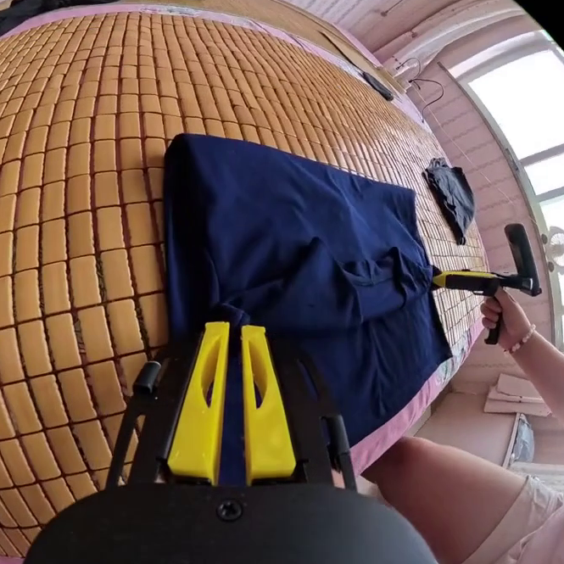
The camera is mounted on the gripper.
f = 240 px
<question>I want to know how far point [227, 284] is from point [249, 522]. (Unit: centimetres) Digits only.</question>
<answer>18.0</answer>
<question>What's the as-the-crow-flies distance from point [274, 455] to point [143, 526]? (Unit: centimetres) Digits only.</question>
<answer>4.1</answer>
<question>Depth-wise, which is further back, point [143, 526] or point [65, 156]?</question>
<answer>point [65, 156]</answer>
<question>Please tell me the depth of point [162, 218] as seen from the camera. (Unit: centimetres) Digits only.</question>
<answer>19.2</answer>
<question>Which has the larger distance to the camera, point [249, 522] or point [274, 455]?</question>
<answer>point [274, 455]</answer>
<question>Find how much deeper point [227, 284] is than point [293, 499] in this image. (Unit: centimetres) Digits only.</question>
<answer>16.1</answer>
